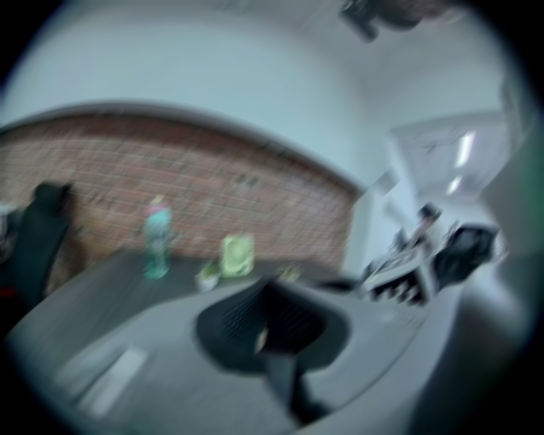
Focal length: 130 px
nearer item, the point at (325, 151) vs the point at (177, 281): the point at (177, 281)
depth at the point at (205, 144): 0.576 m
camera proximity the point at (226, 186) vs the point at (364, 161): the point at (226, 186)
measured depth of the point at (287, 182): 0.816 m
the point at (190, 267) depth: 0.488 m
